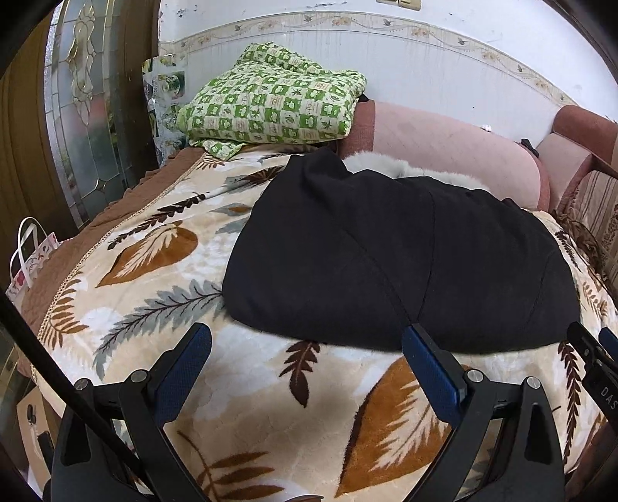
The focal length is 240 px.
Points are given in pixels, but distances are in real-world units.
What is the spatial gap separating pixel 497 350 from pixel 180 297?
1.161ft

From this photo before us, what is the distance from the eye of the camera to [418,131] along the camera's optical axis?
1.805 feet

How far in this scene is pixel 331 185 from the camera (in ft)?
0.762

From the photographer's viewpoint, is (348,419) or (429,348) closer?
(429,348)

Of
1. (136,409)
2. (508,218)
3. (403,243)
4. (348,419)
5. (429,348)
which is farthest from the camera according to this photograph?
(508,218)

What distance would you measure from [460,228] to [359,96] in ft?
2.272

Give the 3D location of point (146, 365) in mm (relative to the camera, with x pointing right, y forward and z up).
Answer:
(-153, 170, -102)

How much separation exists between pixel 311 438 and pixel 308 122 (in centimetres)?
59.0

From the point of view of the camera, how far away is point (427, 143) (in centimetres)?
54.7

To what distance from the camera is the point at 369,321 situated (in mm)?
181

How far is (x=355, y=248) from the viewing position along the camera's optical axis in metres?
0.200

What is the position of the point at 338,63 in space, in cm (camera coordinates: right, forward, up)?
(11.5, 66.1, 72.1)

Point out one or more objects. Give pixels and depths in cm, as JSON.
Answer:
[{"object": "black garment", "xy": [386, 263], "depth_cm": 18.9}, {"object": "green checked quilt", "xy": [270, 104], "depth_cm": 50.4}]

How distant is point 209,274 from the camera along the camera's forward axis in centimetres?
26.7

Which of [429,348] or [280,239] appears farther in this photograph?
[280,239]

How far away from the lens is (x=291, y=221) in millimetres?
234

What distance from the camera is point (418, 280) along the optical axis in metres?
0.178

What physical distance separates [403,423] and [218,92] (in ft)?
2.653
